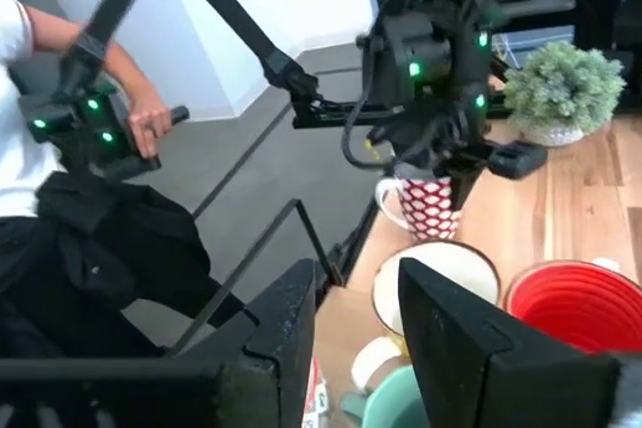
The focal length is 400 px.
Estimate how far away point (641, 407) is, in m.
0.036
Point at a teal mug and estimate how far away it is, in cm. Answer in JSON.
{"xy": [389, 408], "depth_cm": 27.3}
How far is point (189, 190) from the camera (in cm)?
265.1
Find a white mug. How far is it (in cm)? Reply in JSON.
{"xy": [455, 259], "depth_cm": 30.5}
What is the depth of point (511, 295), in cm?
28.2
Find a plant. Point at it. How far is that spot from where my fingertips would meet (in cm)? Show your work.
Where the fingertips would meet: pixel (360, 274), depth ≈ 10.9 cm
Plant: pixel (563, 92), depth ≈ 53.1 cm
Forward = object depth - fingertip depth = 53.1 - 10.9 = 42.2 cm
Right of the fingertips ≈ 31.1 cm
Down from the fingertips ≈ -16.9 cm
Distance = sqrt(forward^2 + right^2 + down^2) = sqrt(42.2^2 + 31.1^2 + (-16.9)^2) = 55.1 cm
